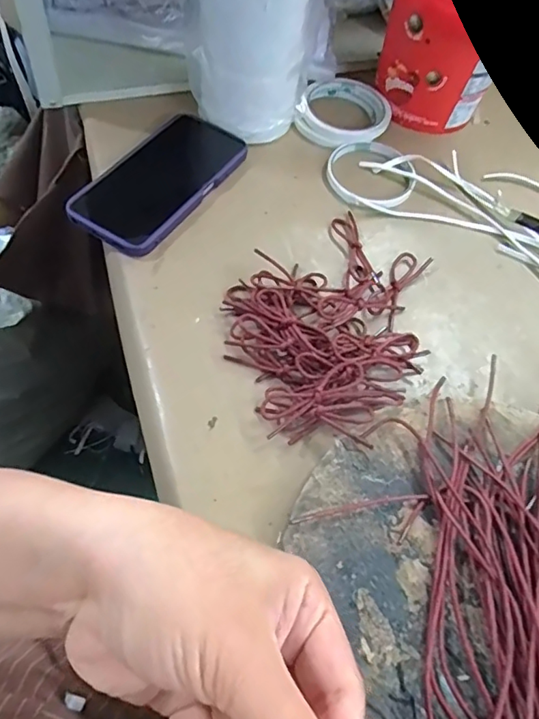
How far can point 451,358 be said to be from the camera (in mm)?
404

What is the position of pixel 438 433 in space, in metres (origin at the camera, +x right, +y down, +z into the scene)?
(0.111, 0.049, 0.351)

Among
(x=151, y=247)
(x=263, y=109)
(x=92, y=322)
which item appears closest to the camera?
(x=151, y=247)

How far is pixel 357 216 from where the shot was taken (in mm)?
460

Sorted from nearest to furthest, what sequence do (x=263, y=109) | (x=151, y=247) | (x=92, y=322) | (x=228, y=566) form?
(x=228, y=566) < (x=151, y=247) < (x=263, y=109) < (x=92, y=322)

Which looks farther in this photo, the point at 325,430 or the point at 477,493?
the point at 325,430

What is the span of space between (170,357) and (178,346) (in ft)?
0.034

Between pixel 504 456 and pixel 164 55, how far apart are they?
479mm

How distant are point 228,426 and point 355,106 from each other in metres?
0.363

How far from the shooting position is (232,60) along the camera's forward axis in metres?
0.435

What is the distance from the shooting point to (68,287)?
2.253 ft

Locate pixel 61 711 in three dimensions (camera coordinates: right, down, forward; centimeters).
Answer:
(-13.9, 23.5, 35.7)

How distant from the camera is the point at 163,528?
17.4 cm

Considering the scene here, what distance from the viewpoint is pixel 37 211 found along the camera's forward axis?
561mm

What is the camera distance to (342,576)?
30.4cm

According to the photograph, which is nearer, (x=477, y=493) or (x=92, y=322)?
(x=477, y=493)

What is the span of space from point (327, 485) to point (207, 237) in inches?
8.72

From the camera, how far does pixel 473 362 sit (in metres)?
0.403

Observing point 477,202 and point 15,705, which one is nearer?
point 15,705

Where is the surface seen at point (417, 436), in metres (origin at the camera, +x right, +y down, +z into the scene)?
(0.097, 0.051, 0.350)

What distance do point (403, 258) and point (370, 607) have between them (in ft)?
0.884

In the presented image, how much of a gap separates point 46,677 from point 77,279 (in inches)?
17.93

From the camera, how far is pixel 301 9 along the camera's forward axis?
417mm
